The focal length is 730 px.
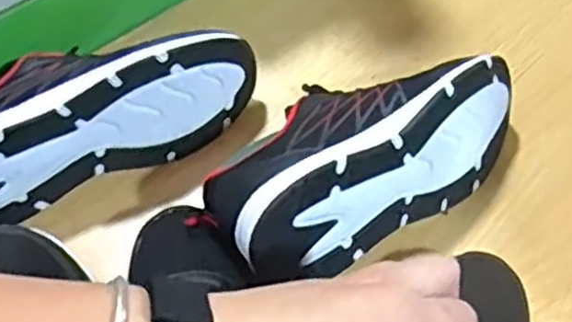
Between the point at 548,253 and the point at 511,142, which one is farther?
the point at 511,142

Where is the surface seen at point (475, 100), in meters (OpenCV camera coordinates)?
(0.138, -0.044, 0.515)

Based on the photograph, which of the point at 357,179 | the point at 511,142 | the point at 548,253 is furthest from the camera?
the point at 511,142

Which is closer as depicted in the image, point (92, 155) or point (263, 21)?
point (92, 155)

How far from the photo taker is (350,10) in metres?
0.674

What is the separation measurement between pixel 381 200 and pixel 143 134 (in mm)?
196

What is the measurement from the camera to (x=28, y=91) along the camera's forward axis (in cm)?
53.9

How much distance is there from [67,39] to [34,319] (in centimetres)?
42.9

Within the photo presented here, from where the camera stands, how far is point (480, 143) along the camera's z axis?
53.0cm

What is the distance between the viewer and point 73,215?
0.569 meters

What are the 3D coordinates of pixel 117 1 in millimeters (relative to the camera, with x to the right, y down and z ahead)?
(-147, -141, 659)

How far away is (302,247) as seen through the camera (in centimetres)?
45.0

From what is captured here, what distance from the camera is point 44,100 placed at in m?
0.526

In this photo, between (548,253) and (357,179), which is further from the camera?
(548,253)

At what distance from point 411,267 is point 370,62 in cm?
34.0

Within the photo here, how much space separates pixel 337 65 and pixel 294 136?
0.597 feet

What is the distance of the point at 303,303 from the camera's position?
0.300 meters

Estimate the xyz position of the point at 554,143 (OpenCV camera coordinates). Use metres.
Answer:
(0.219, -0.014, 0.576)

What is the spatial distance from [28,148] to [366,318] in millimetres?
321

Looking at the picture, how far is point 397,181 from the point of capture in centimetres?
48.6

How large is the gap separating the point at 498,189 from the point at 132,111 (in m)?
0.284

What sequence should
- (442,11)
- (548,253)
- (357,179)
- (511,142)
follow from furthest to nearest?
(442,11) > (511,142) > (548,253) > (357,179)

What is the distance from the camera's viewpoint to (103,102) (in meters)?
0.532
